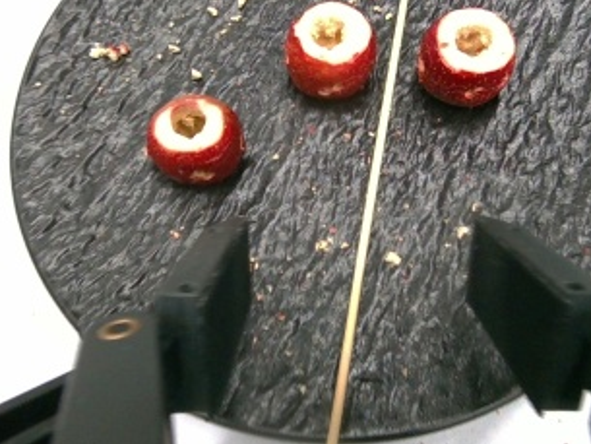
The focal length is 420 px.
**Question:** Are the camera and the round black slate plate at (535, 154) more than 7 in apart?
**Answer:** Nope

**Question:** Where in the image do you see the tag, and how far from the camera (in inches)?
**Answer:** I can't tell, because I don't see any tag.

**Question:** What's the distance from my viewpoint to pixel (223, 161) (inches)?
**Answer:** 5.2 in

**Question:** Tell me if pixel (342, 237) is nearer to the camera than 2 in.
**Answer:** Nope

**Question:** How much distance separates the camera from the thin wooden skewer at (363, 253) (inches)?
**Answer:** 5.1 in

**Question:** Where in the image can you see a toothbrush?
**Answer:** There isn't a toothbrush in this view.

